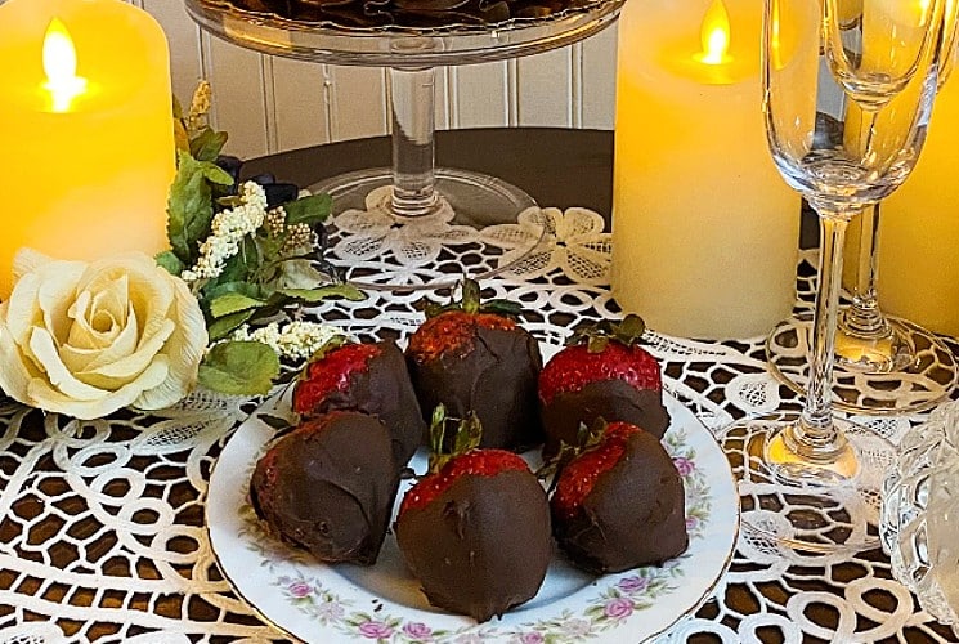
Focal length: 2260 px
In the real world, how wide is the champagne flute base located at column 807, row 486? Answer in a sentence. To fit around the champagne flute base located at column 807, row 486, the fingers should spread 6.3 cm.
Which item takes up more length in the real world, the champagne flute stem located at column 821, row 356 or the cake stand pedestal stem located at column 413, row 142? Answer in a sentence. Judging true size, the larger of the champagne flute stem located at column 821, row 356 and the cake stand pedestal stem located at column 413, row 142 is the champagne flute stem.
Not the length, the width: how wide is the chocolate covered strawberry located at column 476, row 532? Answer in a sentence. The true width of the chocolate covered strawberry located at column 476, row 532 is 5.0 cm.
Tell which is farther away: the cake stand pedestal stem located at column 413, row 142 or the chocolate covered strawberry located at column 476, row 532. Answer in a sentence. Between the chocolate covered strawberry located at column 476, row 532 and the cake stand pedestal stem located at column 413, row 142, the one that lies farther from the camera is the cake stand pedestal stem.
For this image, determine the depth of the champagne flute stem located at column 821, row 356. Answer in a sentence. The distance between the camera and the champagne flute stem located at column 821, row 356 comes out to 84.0 cm.
